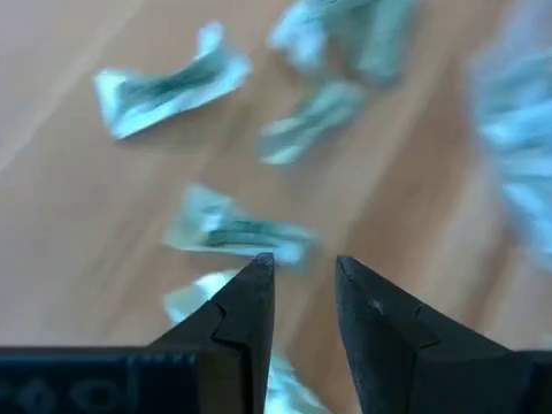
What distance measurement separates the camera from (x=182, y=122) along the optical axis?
16.2cm

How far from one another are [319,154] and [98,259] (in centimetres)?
10.6

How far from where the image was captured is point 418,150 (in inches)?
7.48

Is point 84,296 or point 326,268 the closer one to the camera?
point 84,296

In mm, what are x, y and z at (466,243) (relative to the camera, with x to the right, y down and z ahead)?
(98, 19, 191)

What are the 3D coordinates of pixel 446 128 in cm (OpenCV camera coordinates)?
(9.0, -4.1, 19.6)

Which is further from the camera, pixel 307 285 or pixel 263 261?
pixel 307 285

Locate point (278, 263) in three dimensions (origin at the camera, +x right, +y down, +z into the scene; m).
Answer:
(0.001, 0.025, 0.165)

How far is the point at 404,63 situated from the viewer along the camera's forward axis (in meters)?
0.19

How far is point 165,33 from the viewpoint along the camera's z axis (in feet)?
0.54

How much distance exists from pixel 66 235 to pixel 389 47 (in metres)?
0.17

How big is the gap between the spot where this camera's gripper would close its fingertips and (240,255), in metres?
0.06

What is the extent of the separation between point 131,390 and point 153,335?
0.12 meters

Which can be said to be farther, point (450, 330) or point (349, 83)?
point (349, 83)

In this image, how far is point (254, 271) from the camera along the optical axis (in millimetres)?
94

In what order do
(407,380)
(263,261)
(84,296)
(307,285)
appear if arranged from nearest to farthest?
(407,380) → (263,261) → (84,296) → (307,285)

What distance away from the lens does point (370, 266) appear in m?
0.18

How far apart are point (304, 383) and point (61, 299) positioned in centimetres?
10.6

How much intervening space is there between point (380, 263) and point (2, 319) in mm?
158

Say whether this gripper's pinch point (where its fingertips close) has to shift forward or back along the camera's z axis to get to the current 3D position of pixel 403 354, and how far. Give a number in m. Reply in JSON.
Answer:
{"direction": "back", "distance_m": 0.045}

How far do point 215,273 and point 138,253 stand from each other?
3.2 centimetres

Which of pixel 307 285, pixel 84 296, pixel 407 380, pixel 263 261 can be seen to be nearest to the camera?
pixel 407 380

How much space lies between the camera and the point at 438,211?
7.45 inches

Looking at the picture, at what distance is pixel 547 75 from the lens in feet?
0.68

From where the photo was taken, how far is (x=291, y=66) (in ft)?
0.58

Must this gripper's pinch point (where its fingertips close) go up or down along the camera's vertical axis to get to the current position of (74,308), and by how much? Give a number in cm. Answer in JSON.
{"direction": "down", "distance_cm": 1.9}

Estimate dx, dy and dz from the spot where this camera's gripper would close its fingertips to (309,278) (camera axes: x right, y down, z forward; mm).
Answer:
(5, 12, 59)
